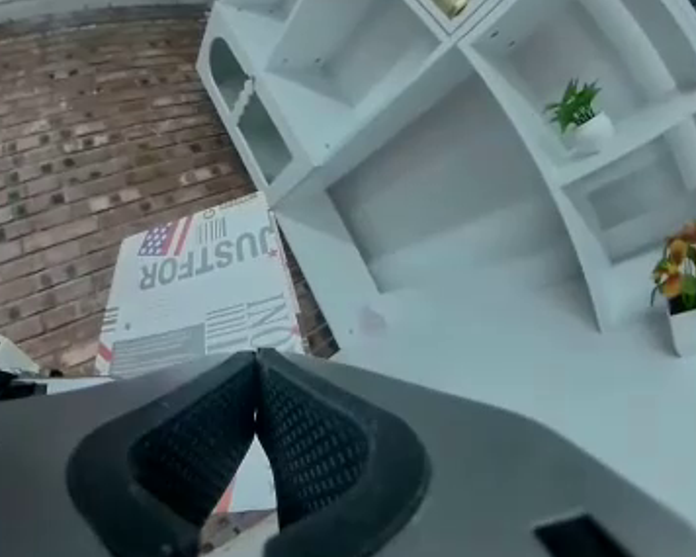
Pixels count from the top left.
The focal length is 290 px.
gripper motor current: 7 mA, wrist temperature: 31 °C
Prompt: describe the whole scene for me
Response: a dark gripper with its textured fingertips together is in front of a white shelving unit with a couple of potted plants. to the left there's a white boxy item printed with grey lettering and a us flag design. behind it is a brick-patterned surface, and the whole view is tilted.

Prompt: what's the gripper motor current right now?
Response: 7 mA

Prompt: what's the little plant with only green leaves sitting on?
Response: it's sitting on a shelf of the white unit.

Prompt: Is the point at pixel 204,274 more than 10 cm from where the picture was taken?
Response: yep

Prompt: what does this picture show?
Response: a gripper's view of white shelves with small potted plants, next to a printed white boxy item and a brick-patterned surface.

